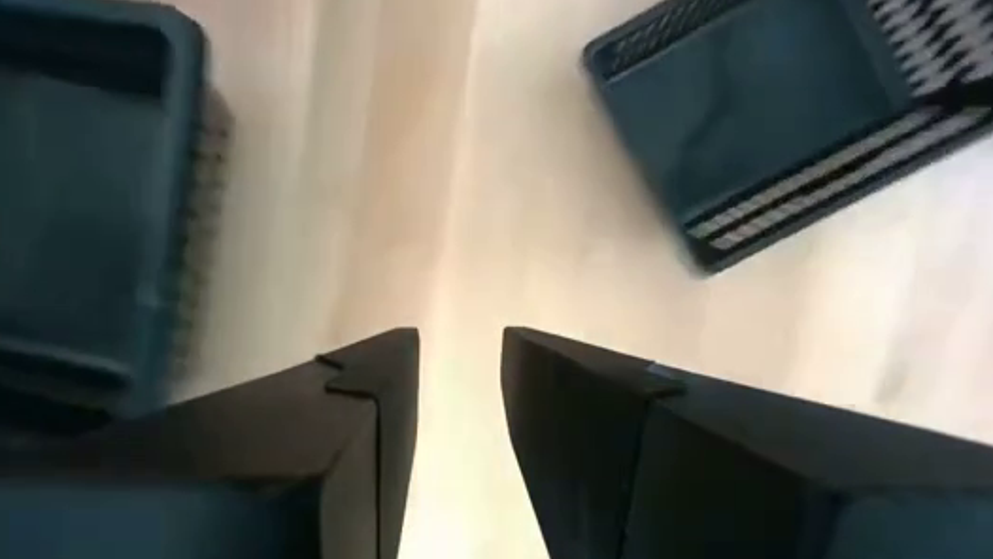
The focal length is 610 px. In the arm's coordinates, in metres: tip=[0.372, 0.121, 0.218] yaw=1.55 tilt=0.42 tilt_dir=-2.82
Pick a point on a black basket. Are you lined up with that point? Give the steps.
Black basket: at (803, 78)
Where the gripper would land: (488, 308)
Offset right in the picture ≈ 0.150 m
Offset up in the picture ≈ 0.110 m
Picture right, in the arm's axes = (cos(yaw), sin(yaw)) = (cos(1.55), sin(1.55)) = (0.021, 1.000)
Picture up, in the arm's axes = (-sin(yaw), cos(yaw)) = (-1.000, 0.021)
Move = offset right · picture right + offset up · picture up = 0.150 · (0.021, 1.000) + 0.110 · (-1.000, 0.021) = (-0.107, 0.152) m
Goal = tip + move = (0.372, 0.121) + (-0.107, 0.152) = (0.265, 0.273) m
Distance to move = √((-0.107)² + 0.152²) = 0.186 m
Lined up (within 0.02 m)? 0.186 ≥ 0.02, so no
